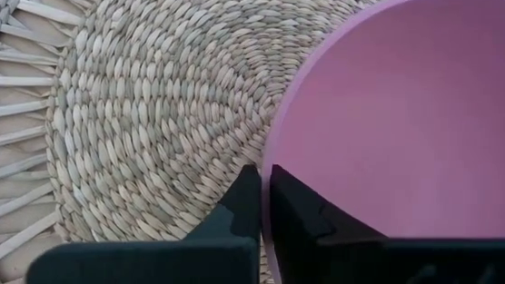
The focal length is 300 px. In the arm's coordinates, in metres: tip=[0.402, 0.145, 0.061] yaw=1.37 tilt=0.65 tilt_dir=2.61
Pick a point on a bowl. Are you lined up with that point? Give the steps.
Bowl: at (395, 133)
Going straight down, the gripper lands at: (227, 183)
Gap right in the image ~ 0.070 m
Gap up in the image ~ 0.020 m
Image right, in the arm's axes = (cos(yaw), sin(yaw)) = (cos(1.37), sin(1.37)) = (0.199, 0.980)
Image up, in the arm's axes = (-sin(yaw), cos(yaw)) = (-0.980, 0.199)
Move = gap right * image right + gap up * image up = 0.070 * (0.199, 0.980) + 0.020 * (-0.980, 0.199) = (-0.006, 0.073) m
Target = tip + move = (0.402, 0.145) + (-0.006, 0.073) = (0.396, 0.218) m
Length of the move = sqrt((-0.006)**2 + 0.073**2) = 0.073 m
Lined up (within 0.02 m)? 0.073 >= 0.02, so no
